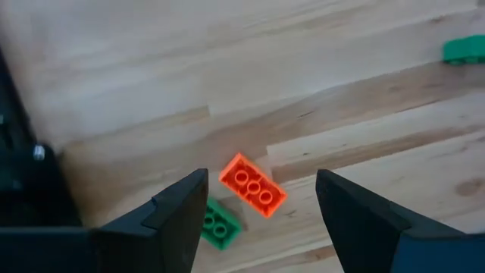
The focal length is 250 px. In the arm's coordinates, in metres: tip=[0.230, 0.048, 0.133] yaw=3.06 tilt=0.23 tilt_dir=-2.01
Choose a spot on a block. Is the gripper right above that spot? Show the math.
Block: at (243, 177)
Spot straight below the gripper: (242, 138)
Offset right in the picture ≈ 0.000 m
Offset up in the picture ≈ -0.037 m
Picture right, in the arm's axes = (cos(yaw), sin(yaw)) = (cos(3.06), sin(3.06)) = (-0.997, 0.082)
Picture up, in the arm's axes = (-sin(yaw), cos(yaw)) = (-0.082, -0.997)
Move = offset right × picture right + offset up × picture up = 0.000 × (-0.997, 0.082) + (-0.037) × (-0.082, -0.997) = (0.003, 0.037) m
Target = tip + move = (0.230, 0.048) + (0.003, 0.037) = (0.233, 0.085) m
Distance to move = √(0.003² + 0.037²) = 0.037 m
Lined up (within 0.02 m)? 0.037 ≥ 0.02, so no
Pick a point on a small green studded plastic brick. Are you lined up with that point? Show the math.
Small green studded plastic brick: at (221, 228)
Spot straight below the gripper: (242, 138)
Offset right in the picture ≈ -0.023 m
Offset up in the picture ≈ -0.093 m
Picture right, in the arm's axes = (cos(yaw), sin(yaw)) = (cos(3.06), sin(3.06)) = (-0.997, 0.082)
Picture up, in the arm's axes = (-sin(yaw), cos(yaw)) = (-0.082, -0.997)
Move = offset right × picture right + offset up × picture up = -0.023 × (-0.997, 0.082) + (-0.093) × (-0.082, -0.997) = (0.031, 0.091) m
Target = tip + move = (0.230, 0.048) + (0.031, 0.091) = (0.261, 0.139) m
Distance to move = √(0.031² + 0.091²) = 0.096 m
Lined up (within 0.02 m)? 0.096 ≥ 0.02, so no
